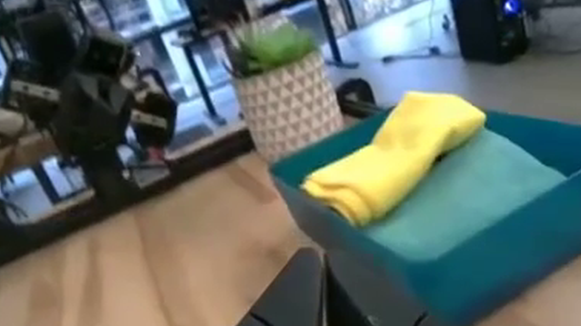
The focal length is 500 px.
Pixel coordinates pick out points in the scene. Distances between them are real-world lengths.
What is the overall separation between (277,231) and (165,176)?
30.0 centimetres

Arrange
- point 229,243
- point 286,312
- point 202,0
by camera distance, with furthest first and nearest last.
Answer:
point 202,0, point 229,243, point 286,312

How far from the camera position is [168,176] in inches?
29.89

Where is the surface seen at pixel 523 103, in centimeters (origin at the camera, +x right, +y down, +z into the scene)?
(122.2, -30.9, 264.3)

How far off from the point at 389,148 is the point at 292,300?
1.228 ft

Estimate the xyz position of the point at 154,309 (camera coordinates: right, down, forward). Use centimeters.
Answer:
(-12.7, 13.7, 45.8)

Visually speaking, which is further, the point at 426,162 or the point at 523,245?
the point at 426,162

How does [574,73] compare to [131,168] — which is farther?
[574,73]

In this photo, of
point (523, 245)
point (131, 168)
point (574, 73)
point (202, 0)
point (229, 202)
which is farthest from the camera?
point (202, 0)

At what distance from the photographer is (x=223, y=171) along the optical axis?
755 millimetres

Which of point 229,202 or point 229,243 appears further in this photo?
point 229,202

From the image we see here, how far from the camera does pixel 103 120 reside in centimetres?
53.1

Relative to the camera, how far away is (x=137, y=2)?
3.427m

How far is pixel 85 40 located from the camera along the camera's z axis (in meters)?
0.563

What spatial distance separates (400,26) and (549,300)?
12.491ft

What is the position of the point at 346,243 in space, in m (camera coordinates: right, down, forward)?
(0.042, 0.062, 0.379)

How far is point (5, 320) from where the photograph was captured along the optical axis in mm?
537

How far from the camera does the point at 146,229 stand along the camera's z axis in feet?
2.106

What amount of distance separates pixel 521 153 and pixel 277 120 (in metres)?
0.335

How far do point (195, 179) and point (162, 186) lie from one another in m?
0.052

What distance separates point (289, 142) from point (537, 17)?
355.7 cm

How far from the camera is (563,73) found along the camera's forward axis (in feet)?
9.295

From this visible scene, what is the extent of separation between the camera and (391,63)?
13.043ft
